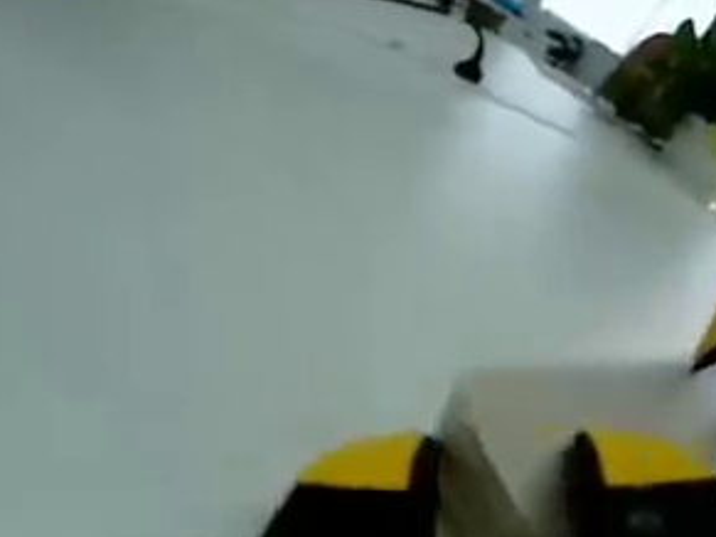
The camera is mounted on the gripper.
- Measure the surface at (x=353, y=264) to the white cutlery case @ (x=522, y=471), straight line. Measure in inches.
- 4.2 in
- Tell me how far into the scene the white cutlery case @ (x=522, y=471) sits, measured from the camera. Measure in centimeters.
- 10.8 cm
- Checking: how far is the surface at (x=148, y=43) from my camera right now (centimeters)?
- 25.1 cm
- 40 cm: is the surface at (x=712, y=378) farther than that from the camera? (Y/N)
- N
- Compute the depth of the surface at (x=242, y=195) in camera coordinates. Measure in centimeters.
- 19.6 cm
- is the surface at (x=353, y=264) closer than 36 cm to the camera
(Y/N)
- Y
